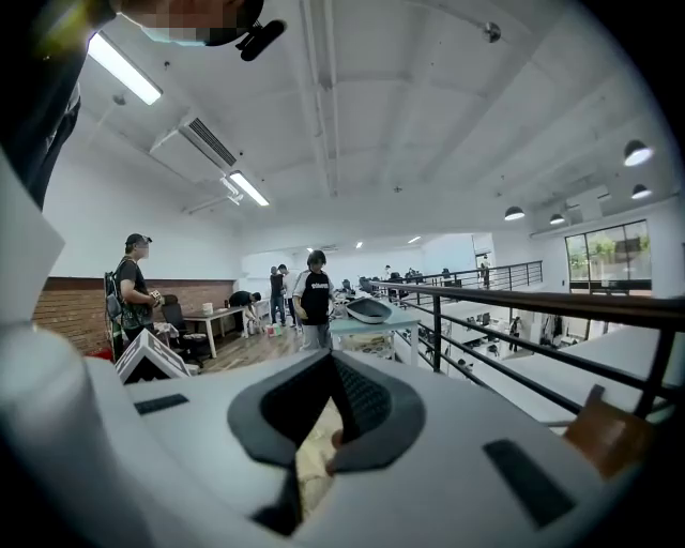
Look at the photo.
For point (376, 234) and point (238, 154), which is farther from the camera?
Answer: Point (376, 234)
Which is closer to where the photo was taken from, point (448, 201) or point (444, 161)?
Answer: Point (444, 161)
Less than 2 m from the camera: is that where point (447, 179) is? Write 1 for yes and 0 for no.
Answer: 0
At what distance from the camera does point (389, 147) appear, in meters?
Answer: ~2.52 m
